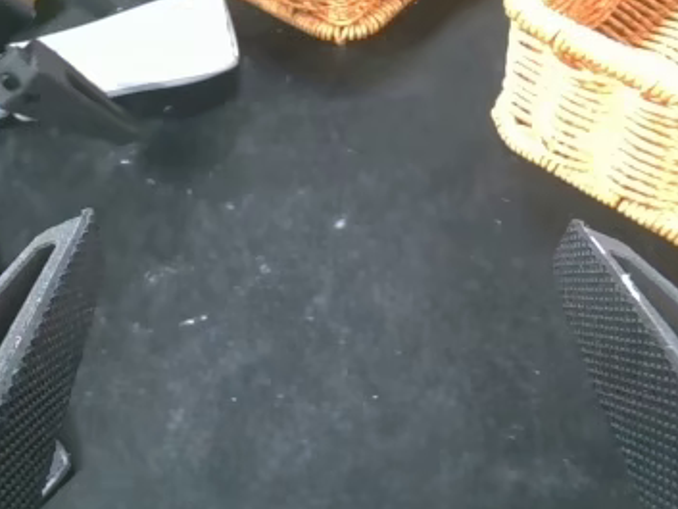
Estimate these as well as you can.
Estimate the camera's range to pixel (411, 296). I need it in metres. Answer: 0.244
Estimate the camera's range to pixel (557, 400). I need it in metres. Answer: 0.217
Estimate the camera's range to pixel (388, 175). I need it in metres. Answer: 0.276
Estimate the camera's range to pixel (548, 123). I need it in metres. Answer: 0.250
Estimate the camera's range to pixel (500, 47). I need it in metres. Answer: 0.304
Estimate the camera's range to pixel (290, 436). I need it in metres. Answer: 0.223
